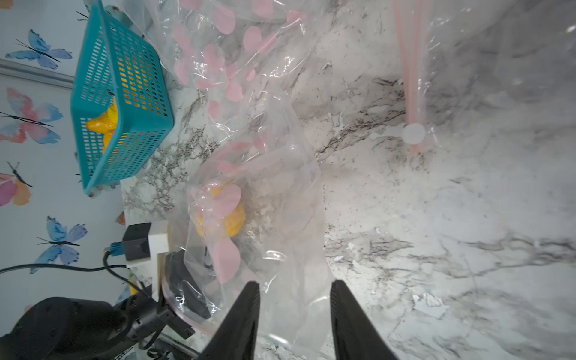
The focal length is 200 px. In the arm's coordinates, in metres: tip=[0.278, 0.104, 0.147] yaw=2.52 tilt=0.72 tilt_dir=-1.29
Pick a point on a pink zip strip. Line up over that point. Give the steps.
Pink zip strip: pixel (414, 78)
Spot straight below the gripper: (368, 226)
Error right in the image ≈ 0.039 m
Error up in the image ≈ 0.133 m
Image right, in the arm's axes = (cos(yaw), sin(yaw)) = (cos(2.52), sin(2.52)) = (-0.813, 0.582)
Image up, in the arm's axes = (-sin(yaw), cos(yaw)) = (-0.582, -0.813)
Move = error right × image right + error up × image up = 0.039 × (-0.813, 0.582) + 0.133 × (-0.582, -0.813) = (-0.109, -0.085) m
Target = tip + move = (0.278, 0.104) + (-0.109, -0.085) = (0.169, 0.019) m
Length of the move = √((-0.109)² + (-0.085)²) = 0.138 m
Already lined up (within 0.02 m)? 0.138 ≥ 0.02, so no
